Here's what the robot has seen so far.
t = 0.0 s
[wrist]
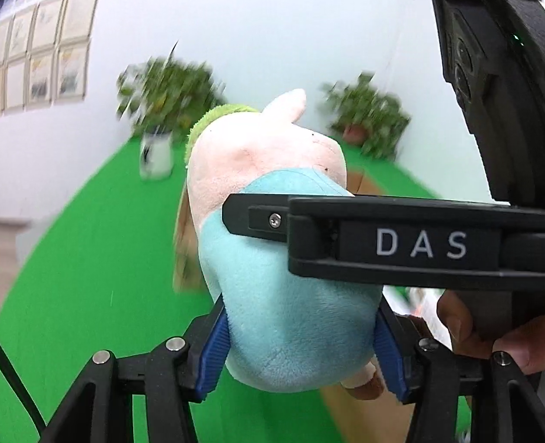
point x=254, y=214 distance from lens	10 centimeters.
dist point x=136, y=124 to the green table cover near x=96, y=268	70 centimeters.
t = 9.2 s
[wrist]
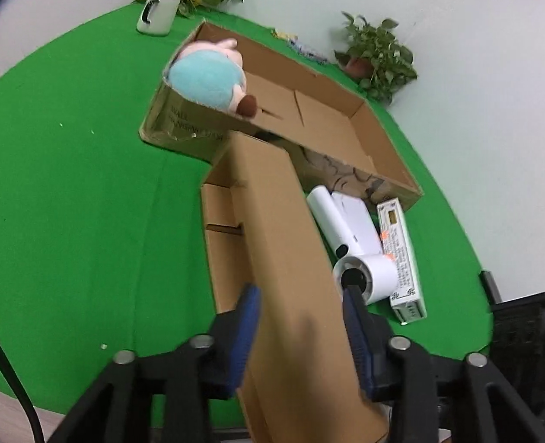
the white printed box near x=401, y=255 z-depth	31 centimeters.
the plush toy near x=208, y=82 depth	23 centimeters.
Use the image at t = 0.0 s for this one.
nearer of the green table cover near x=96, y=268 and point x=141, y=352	Point x=141, y=352.
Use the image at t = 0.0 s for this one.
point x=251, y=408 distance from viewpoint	21 centimeters.
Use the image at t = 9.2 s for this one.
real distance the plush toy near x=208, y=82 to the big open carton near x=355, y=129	44 centimeters.
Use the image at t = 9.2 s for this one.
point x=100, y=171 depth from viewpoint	22 centimeters.
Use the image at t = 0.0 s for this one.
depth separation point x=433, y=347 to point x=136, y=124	76 centimeters.
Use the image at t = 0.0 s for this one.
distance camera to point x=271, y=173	12 centimeters.
